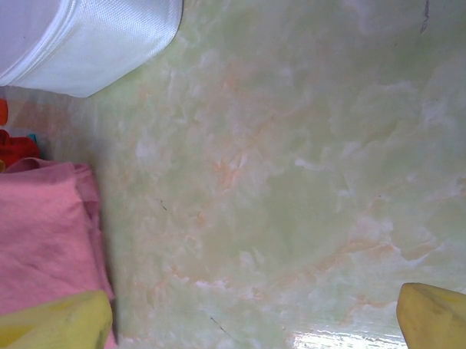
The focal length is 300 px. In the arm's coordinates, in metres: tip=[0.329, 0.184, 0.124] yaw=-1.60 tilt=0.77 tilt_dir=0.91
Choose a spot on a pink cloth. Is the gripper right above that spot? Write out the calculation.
Pink cloth: pixel (51, 252)
Where the gripper would land: (364, 241)
Gap right in the picture ~ -0.298 m
Gap up in the picture ~ -0.031 m
Picture right, in the arm's axes = (cos(yaw), sin(yaw)) = (cos(-1.60), sin(-1.60)) = (-0.029, -1.000)
Picture up, in the arm's axes = (-sin(yaw), cos(yaw)) = (1.000, -0.029)
Move = gap right * picture right + gap up * picture up = -0.298 * (-0.029, -1.000) + (-0.031) * (1.000, -0.029) = (-0.022, 0.299) m
New position = tip + move = (0.329, 0.184) + (-0.022, 0.299) = (0.307, 0.483) m
Distance to move = sqrt((-0.022)**2 + 0.299**2) = 0.300 m
Lined up (within 0.02 m)? 0.300 >= 0.02, so no
